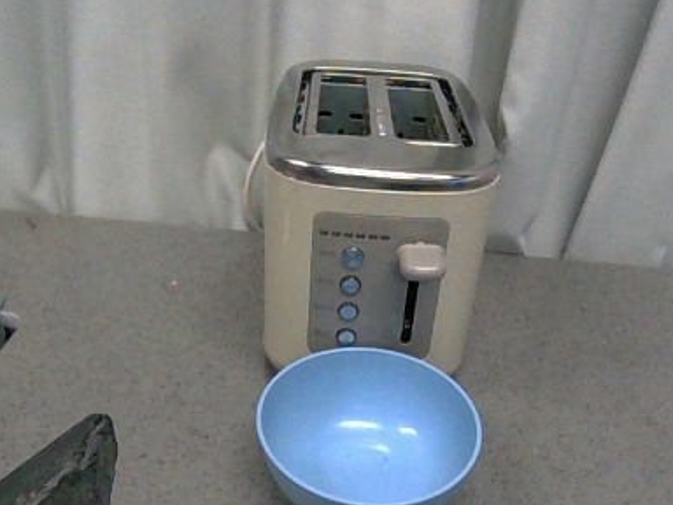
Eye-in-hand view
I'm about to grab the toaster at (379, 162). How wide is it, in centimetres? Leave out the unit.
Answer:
14.3
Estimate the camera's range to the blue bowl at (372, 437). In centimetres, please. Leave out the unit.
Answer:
47.8
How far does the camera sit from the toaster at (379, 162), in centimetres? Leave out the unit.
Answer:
42.1
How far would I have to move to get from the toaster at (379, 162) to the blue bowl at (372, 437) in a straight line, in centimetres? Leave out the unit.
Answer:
18.4
